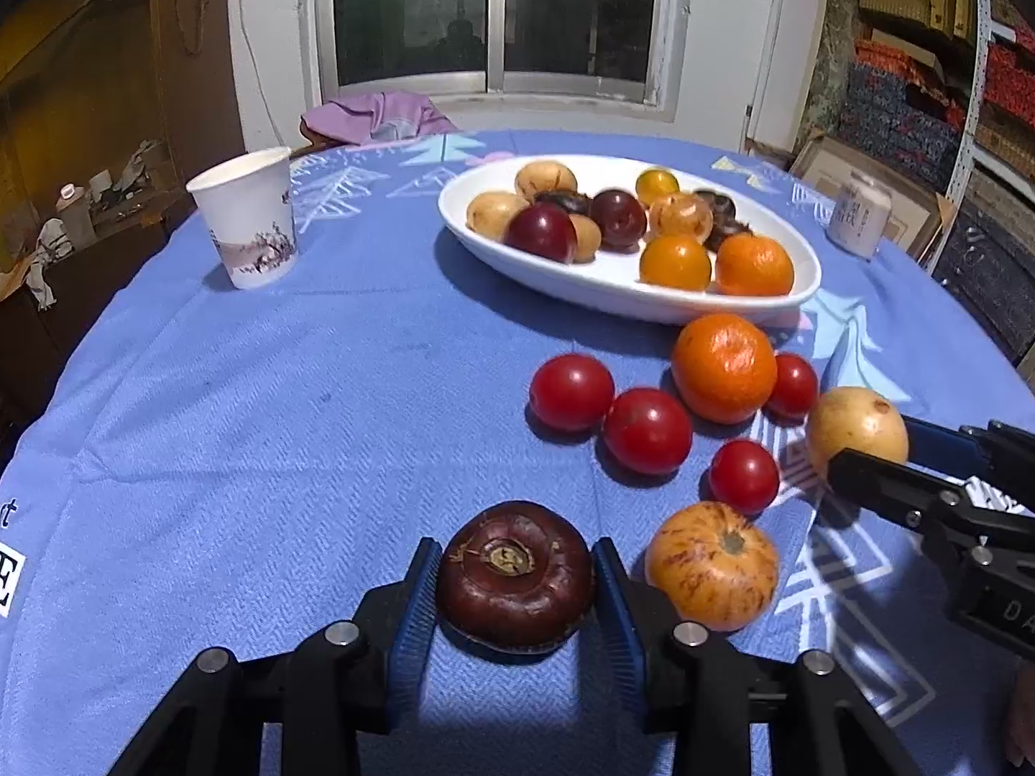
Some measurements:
- For a robot that picked up the mandarin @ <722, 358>, which way would it carry it to reach the dark brown fruit @ <514, 579>, left or right in the frame?
(A) left (B) right
- (A)
- If the dark brown fruit @ <514, 579> is the reference, is the white plate @ <606, 284> farther from the camera or closer?
(A) farther (B) closer
- (A)
- Which way does the mandarin need to move relative to the camera to reach the dark brown fruit @ <514, 579>, farther or closer?
(A) closer (B) farther
- (A)
- Assuming the dark brown fruit @ <514, 579> stays put, should the mandarin be carried down or up in the picture to reach it?
(A) up (B) down
- (B)
- width of the dark brown fruit @ <514, 579> more than 2.4 cm?
(A) Yes (B) No
- (A)
- Tell me whether the dark brown fruit @ <514, 579> needs to go down or up in the image to reach the white plate @ <606, 284>.
(A) up (B) down
- (A)
